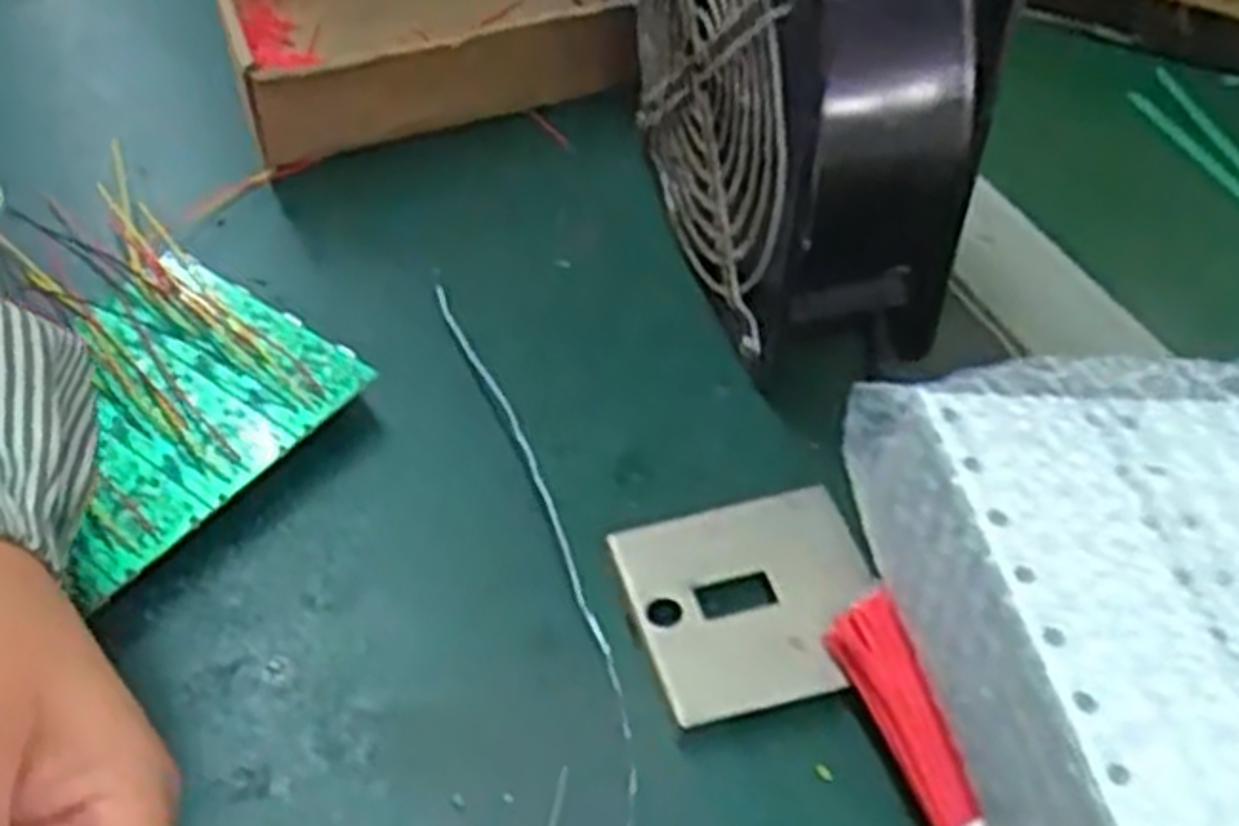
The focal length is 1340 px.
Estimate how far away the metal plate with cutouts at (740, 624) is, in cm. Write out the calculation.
Endpoints: (638, 633), (871, 572)
Real span: about 6.4 cm
Span in the image = sqrt((871 - 638)^2 + (633 - 572)^2) = 241 px
Depth = focal length * real span / span in the image = 1340 * 6.4 / 241 = 35.6 cm
